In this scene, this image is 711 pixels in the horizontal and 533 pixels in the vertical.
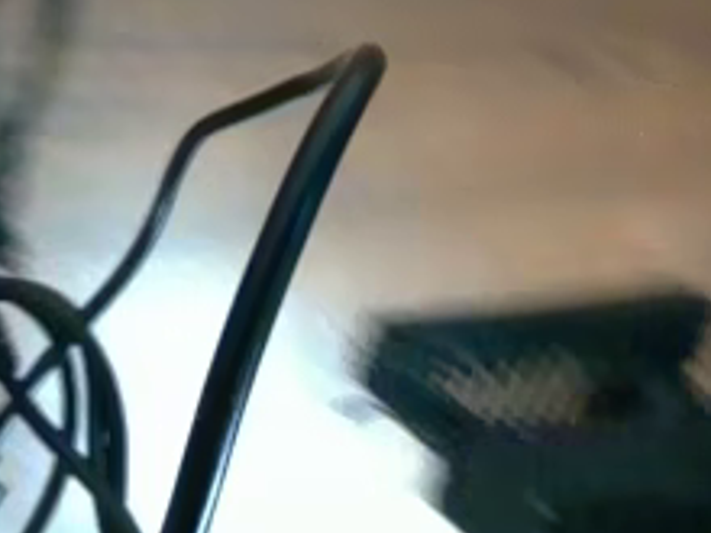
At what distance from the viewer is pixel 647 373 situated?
0.787 feet

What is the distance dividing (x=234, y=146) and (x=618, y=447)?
25.1 cm

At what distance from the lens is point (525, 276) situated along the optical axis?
534 millimetres

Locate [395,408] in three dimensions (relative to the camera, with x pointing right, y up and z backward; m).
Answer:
(0.008, -0.031, -0.231)

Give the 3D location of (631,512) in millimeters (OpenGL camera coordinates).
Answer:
(42, -38, -172)

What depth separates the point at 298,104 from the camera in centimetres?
40.9

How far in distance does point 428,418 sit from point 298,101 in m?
0.208

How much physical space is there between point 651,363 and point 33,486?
226mm

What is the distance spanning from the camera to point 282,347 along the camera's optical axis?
17.09 inches

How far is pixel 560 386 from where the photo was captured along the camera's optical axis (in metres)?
0.234

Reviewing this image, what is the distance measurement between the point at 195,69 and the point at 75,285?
0.289 feet

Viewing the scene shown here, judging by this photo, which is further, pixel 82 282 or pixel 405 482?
pixel 405 482

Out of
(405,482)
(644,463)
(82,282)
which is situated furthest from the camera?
(405,482)

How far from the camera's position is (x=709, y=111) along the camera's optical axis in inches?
23.93

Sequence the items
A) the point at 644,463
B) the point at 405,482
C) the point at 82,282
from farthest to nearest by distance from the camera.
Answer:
1. the point at 405,482
2. the point at 82,282
3. the point at 644,463

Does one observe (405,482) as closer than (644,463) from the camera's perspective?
No

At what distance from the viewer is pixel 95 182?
1.164 ft

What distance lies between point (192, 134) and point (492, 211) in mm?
175

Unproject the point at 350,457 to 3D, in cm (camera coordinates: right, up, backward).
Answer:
(-0.4, -8.6, -47.9)

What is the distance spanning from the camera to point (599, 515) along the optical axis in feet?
0.564

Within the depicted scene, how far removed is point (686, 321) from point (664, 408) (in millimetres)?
19

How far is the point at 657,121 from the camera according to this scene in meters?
0.577
